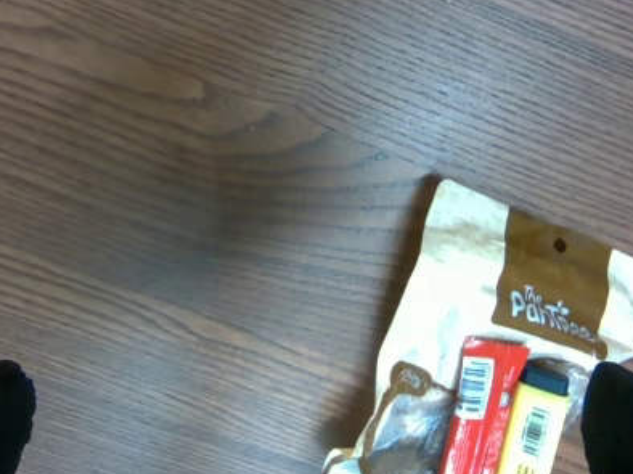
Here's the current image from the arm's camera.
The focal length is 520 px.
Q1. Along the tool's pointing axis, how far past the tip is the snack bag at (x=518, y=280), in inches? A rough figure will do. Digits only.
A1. 6

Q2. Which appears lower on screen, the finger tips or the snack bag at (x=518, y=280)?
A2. The finger tips.

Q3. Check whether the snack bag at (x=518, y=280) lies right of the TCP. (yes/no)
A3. Yes.

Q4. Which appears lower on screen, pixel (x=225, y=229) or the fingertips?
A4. The fingertips.

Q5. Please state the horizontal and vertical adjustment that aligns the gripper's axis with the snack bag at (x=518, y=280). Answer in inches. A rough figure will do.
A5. right: 4, down: 3

